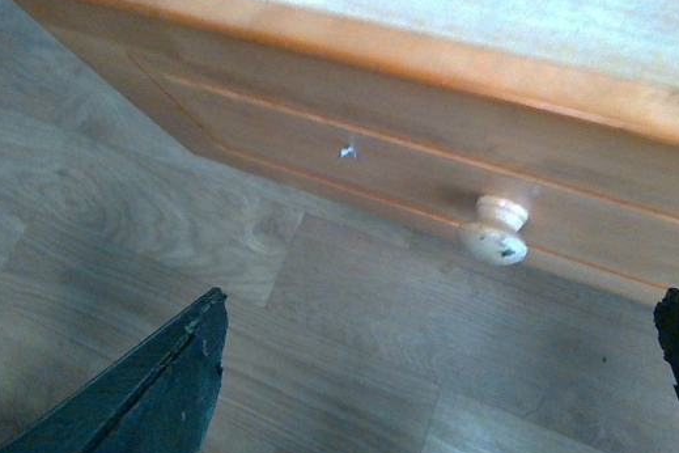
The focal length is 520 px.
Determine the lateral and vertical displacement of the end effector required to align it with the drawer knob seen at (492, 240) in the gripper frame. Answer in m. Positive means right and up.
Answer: 0.025, -0.033
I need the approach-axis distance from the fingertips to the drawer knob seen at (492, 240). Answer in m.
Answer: 0.064
